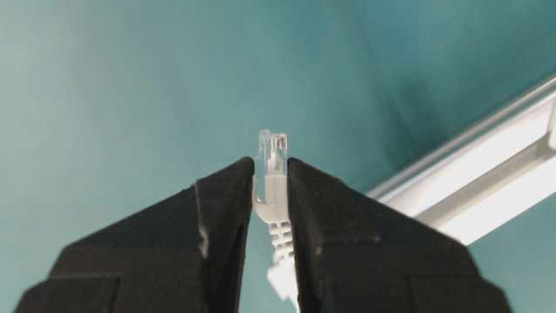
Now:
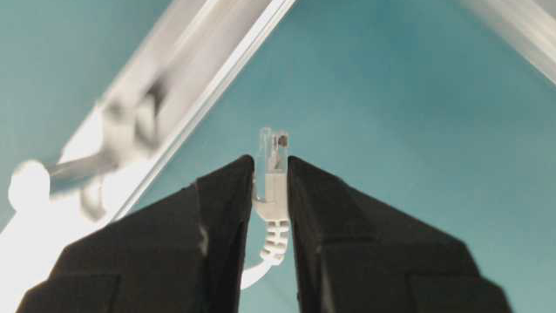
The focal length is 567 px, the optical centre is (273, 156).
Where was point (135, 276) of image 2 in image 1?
on the gripper
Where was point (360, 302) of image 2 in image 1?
on the gripper
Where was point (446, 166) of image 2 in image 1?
out of view
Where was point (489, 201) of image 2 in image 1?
out of view
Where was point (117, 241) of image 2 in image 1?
on the gripper
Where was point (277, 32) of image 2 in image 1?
out of view
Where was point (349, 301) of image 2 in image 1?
on the gripper
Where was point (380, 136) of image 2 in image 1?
out of view
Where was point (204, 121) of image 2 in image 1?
out of view
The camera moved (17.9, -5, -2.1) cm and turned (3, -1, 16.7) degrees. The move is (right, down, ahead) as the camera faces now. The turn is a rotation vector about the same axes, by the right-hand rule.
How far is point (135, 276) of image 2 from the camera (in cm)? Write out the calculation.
Same point in image 1: it moves with the camera, so can't triangulate
Estimated depth: about 7.5 cm
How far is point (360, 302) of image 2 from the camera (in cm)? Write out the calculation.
Same point in image 1: it moves with the camera, so can't triangulate
Estimated depth: about 7.2 cm
